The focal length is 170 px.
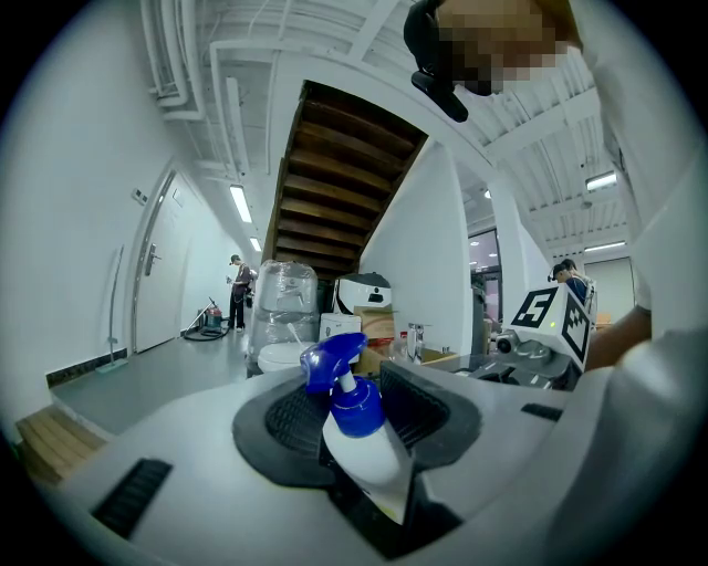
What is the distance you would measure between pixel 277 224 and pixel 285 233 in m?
0.223

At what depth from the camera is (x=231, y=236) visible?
3338 mm

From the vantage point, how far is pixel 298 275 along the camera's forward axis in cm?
141.0

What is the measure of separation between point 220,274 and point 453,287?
13.388ft

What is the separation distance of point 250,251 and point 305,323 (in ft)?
12.910

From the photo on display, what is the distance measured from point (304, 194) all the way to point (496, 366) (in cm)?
203.5

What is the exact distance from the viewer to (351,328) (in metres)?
1.128

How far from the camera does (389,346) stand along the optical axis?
4.208 ft

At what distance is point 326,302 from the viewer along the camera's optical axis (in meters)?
2.104

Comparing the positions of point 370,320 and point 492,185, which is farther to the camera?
point 492,185

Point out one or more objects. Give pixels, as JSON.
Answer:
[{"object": "soap dispenser", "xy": [371, 460]}]

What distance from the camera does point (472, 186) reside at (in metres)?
2.732

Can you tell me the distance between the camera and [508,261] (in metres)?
1.393

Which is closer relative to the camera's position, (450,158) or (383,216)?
(450,158)

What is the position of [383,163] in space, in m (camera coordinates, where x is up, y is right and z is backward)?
(1.261, 0.304, -1.524)

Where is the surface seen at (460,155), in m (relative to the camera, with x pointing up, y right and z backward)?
(1.339, 1.114, -1.322)

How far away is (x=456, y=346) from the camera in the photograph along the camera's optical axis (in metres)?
1.054
